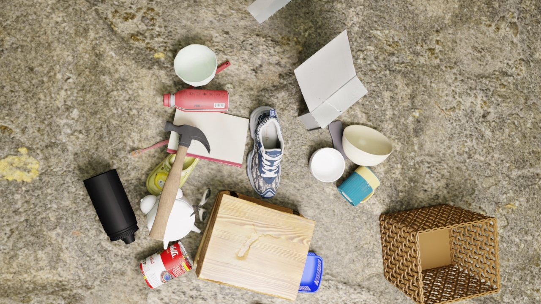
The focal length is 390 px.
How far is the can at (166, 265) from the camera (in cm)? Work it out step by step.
Edge pixels: (143, 277), (188, 254)
Real size across the view ≈ 14.0 cm
Size in the image = √((188 - 143)² + (277 - 254)²) = 51 px
Distance = focal length · real size / size in the image = 390 · 14.0 / 51 = 107.1 cm
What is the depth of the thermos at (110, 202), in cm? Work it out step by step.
Edge pixels: (99, 174), (128, 243)
Real size across the view ≈ 20.3 cm
Size in the image = √((128 - 99)² + (243 - 174)²) = 75 px
Distance = focal length · real size / size in the image = 390 · 20.3 / 75 = 105.6 cm
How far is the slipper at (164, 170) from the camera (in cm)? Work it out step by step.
Edge pixels: (187, 156), (154, 195)
Real size across the view ≈ 14.1 cm
Size in the image = √((187 - 154)² + (195 - 156)²) = 51 px
Distance = focal length · real size / size in the image = 390 · 14.1 / 51 = 107.8 cm
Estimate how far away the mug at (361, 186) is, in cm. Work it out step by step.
Edge pixels: (346, 199), (373, 172)
Real size across the view ≈ 11.8 cm
Size in the image = √((373 - 346)² + (199 - 172)²) = 38 px
Distance = focal length · real size / size in the image = 390 · 11.8 / 38 = 121.1 cm
